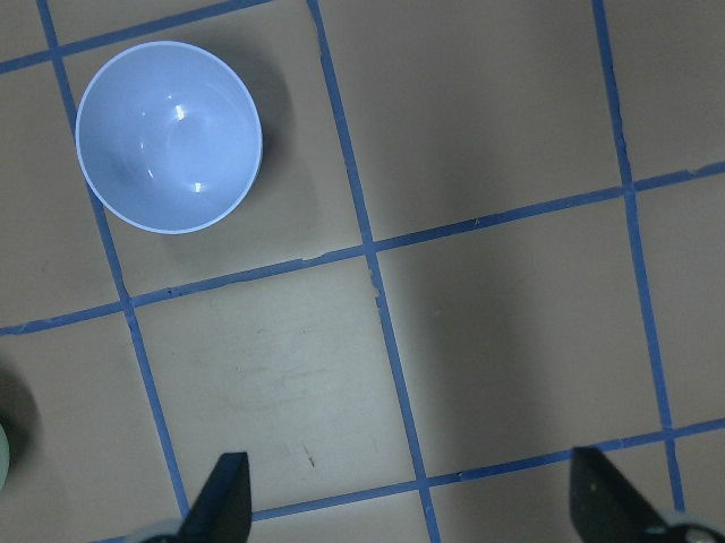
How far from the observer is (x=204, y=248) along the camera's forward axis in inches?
19.63

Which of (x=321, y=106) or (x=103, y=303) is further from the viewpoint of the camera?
(x=103, y=303)

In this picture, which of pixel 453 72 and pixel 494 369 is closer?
pixel 453 72

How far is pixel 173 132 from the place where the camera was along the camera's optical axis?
47.7 centimetres

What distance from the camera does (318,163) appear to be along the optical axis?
484 millimetres

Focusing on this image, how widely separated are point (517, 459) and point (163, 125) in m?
0.458

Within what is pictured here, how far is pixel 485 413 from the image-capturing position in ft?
1.665

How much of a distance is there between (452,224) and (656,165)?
18.9 centimetres

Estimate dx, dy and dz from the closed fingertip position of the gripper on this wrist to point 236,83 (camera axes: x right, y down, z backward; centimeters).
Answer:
(-11.4, -20.7, -25.1)

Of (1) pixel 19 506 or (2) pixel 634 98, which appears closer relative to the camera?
(2) pixel 634 98

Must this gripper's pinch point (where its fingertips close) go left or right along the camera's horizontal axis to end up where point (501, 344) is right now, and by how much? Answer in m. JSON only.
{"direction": "right", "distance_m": 0.116}

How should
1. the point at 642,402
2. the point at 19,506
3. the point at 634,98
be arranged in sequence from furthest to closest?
the point at 19,506
the point at 642,402
the point at 634,98

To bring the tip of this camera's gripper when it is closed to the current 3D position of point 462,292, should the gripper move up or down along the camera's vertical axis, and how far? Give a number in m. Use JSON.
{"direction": "up", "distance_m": 0.040}

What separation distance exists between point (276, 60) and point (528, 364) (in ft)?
1.200

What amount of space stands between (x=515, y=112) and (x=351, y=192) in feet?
0.538

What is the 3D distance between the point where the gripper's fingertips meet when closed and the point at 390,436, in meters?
0.369

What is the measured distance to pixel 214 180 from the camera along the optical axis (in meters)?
0.480

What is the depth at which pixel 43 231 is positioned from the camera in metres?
0.503

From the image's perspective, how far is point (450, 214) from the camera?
48.5 cm

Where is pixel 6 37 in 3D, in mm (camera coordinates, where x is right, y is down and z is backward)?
(-332, -218, -481)

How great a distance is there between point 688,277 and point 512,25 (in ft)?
0.918

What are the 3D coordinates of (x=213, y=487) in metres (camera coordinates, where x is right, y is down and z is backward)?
(-0.036, 0.051, -0.125)

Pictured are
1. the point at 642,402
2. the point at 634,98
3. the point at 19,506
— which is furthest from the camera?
the point at 19,506

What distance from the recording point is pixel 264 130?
19.01 inches

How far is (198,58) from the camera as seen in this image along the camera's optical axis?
414 millimetres

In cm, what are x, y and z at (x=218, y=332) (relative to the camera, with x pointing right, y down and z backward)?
(-14.3, 5.7, -50.8)

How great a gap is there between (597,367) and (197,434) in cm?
39.4
